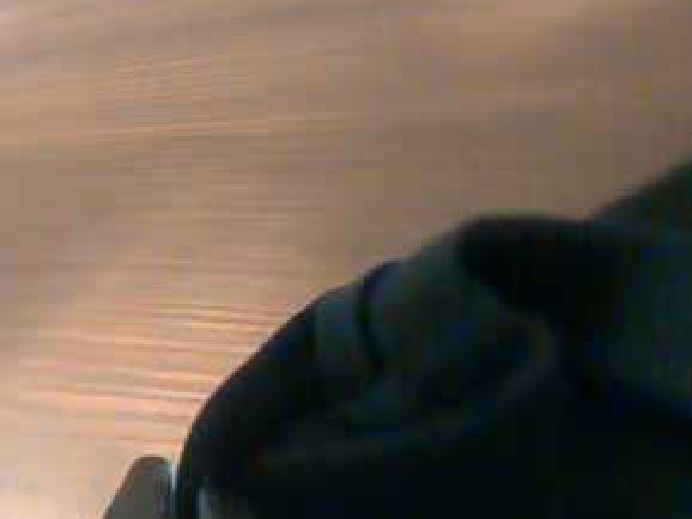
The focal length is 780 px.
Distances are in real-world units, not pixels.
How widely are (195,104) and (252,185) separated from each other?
0.04 m

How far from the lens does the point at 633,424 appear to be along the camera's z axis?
20.4cm

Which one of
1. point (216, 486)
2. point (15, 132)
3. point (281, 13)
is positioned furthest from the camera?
point (15, 132)

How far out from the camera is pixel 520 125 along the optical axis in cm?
23.2

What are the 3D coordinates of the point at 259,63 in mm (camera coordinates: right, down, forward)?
(-29, -66, 258)

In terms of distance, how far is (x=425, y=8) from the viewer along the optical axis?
246mm

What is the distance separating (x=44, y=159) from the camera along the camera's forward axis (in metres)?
0.28

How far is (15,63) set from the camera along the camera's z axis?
0.29 metres

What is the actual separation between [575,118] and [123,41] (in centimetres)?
15.7

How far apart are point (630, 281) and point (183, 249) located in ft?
0.43

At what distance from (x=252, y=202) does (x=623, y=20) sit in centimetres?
11.7

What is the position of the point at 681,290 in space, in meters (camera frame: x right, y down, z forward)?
(0.077, 0.007, 0.204)

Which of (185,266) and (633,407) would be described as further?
(185,266)

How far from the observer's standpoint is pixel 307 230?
0.24 m

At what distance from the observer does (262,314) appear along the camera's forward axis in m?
0.24

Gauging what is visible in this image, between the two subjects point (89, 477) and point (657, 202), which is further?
point (89, 477)

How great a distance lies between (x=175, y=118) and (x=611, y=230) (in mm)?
141

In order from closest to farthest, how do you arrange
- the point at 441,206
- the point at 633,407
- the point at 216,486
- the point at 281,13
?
1. the point at 216,486
2. the point at 633,407
3. the point at 441,206
4. the point at 281,13

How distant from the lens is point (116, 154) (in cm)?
26.8

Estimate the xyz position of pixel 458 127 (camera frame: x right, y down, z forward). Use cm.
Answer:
(3.2, -3.9, 23.7)

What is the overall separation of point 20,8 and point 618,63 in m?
0.22

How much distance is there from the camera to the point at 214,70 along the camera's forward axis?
26.3cm

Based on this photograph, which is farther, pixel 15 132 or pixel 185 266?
pixel 15 132
